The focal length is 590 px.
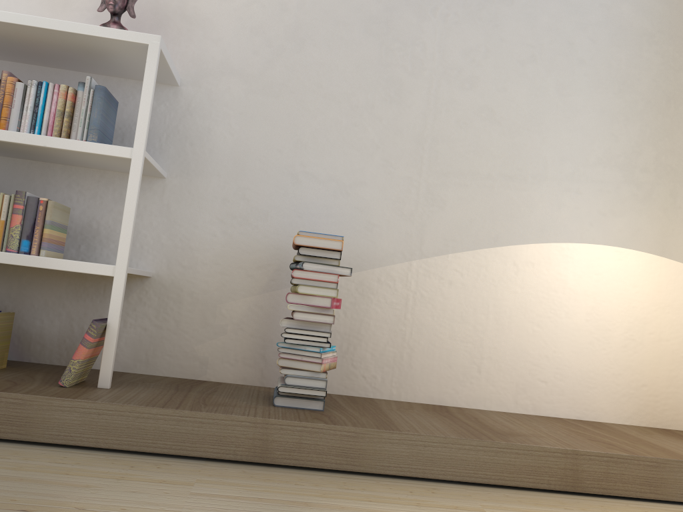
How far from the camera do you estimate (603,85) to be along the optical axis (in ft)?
9.90

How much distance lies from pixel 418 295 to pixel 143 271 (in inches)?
49.8

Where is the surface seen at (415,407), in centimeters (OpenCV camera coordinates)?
(34, 68, 268)

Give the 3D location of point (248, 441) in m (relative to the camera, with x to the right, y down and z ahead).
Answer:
(-0.32, 0.64, 2.03)

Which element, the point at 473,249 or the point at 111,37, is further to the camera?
the point at 473,249

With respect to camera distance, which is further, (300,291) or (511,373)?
(511,373)

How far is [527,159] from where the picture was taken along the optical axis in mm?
2950

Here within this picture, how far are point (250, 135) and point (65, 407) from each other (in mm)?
1456

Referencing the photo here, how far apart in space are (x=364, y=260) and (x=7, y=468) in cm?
166

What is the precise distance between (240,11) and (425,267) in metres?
1.53

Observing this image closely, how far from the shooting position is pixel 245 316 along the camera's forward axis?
9.05ft

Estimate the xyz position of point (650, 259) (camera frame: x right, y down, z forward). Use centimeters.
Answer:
(156, 2, 298)

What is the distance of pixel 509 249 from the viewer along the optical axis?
291cm

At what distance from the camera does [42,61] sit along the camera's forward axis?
2.68 meters

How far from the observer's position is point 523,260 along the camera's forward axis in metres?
2.91

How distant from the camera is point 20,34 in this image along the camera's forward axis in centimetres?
240

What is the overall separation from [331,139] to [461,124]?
0.66 meters

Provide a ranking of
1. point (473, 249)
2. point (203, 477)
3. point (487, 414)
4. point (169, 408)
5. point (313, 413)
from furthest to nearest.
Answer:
1. point (473, 249)
2. point (487, 414)
3. point (313, 413)
4. point (169, 408)
5. point (203, 477)

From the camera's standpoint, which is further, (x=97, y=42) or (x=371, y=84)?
(x=371, y=84)

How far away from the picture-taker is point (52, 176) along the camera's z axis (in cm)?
272

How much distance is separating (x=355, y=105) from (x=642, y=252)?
162cm

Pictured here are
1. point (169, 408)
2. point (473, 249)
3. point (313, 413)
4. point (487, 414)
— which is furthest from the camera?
point (473, 249)

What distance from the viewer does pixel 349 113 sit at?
2875mm
